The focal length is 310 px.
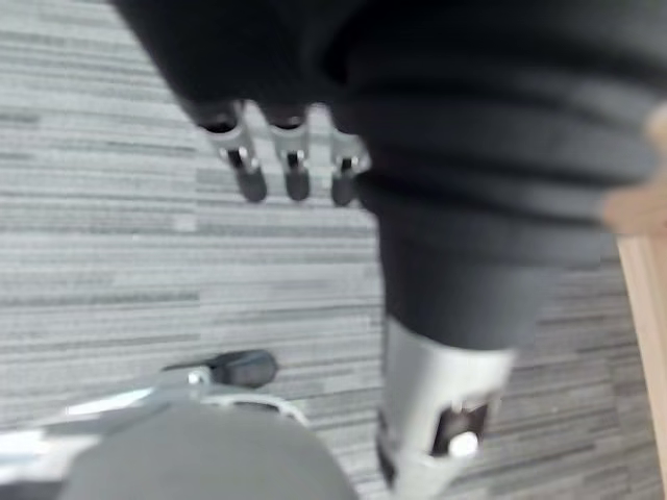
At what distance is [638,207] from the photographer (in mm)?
744

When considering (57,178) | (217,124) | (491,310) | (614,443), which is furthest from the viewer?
(614,443)

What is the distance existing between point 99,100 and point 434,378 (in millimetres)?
703

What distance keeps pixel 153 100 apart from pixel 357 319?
544mm

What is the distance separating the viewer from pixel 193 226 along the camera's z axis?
0.55m

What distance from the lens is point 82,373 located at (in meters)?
0.47

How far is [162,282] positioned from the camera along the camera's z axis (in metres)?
0.52

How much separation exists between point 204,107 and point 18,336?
59.7 cm

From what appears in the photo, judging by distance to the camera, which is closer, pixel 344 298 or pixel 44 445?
pixel 44 445

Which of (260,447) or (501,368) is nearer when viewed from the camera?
(501,368)

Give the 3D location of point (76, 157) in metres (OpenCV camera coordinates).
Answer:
(-0.435, -0.162, 0.516)

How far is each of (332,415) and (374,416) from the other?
0.08 metres

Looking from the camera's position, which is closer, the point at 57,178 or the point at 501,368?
the point at 501,368

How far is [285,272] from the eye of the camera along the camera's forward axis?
58.3 centimetres

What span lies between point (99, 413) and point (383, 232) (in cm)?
13.8

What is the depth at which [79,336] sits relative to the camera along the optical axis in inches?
18.79

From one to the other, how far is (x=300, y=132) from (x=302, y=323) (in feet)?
1.57

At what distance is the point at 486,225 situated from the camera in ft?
0.16

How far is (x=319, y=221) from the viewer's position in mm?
621

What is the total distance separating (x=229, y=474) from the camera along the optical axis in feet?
0.34

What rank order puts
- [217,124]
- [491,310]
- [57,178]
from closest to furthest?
[491,310] < [217,124] < [57,178]

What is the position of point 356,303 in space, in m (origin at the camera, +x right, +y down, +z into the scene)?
(0.028, 0.090, 0.614)

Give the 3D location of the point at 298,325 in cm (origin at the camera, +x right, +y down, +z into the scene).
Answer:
(-8.1, 12.5, 57.5)
